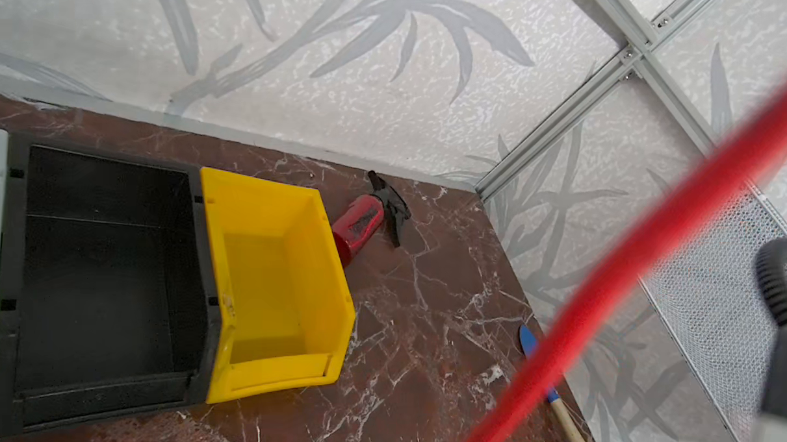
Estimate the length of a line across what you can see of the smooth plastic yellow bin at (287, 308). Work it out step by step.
Real size ≈ 18.4 cm
Edge pixels: (276, 183), (281, 389)
Size in pixels = √((281 - 276)² + (389 - 183)²) = 206 px
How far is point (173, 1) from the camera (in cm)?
42.3
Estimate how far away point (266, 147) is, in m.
0.587
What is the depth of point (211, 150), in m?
0.504
